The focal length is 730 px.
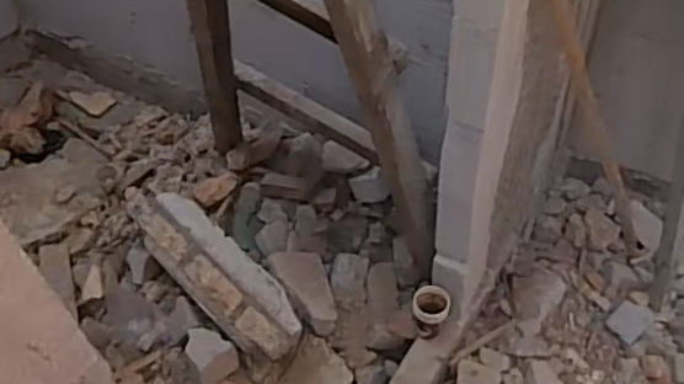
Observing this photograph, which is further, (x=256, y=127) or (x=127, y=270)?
(x=256, y=127)

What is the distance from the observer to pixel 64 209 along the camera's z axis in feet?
6.61

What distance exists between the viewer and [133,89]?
2364 mm

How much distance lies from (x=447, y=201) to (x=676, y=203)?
1.730ft

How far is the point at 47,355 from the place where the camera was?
0.41 metres

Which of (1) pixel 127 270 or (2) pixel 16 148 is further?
(2) pixel 16 148

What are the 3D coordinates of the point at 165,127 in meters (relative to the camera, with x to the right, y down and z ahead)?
(-0.546, -0.200, 2.255)

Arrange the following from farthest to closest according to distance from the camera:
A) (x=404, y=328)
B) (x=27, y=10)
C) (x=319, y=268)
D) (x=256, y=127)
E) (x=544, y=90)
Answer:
(x=27, y=10) → (x=256, y=127) → (x=319, y=268) → (x=404, y=328) → (x=544, y=90)

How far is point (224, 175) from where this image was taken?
74.15 inches

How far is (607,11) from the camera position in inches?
63.56

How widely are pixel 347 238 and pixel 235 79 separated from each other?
484 mm

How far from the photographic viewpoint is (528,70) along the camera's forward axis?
1288mm

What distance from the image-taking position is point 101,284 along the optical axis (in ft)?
5.82

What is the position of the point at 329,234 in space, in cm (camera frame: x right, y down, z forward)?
(-3.1, 10.3, 176.8)

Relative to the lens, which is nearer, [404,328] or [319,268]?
[404,328]

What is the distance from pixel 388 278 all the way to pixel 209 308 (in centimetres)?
42.3

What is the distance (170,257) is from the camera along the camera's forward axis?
166.1cm

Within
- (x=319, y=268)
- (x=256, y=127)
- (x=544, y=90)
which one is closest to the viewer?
(x=544, y=90)

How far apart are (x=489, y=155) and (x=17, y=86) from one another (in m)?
1.78

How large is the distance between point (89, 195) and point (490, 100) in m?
1.29

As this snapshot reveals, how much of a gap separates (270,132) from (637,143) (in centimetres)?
94.8

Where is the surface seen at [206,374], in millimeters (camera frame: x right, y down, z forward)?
(-285, 384, 1531)

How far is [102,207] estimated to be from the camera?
2.01m
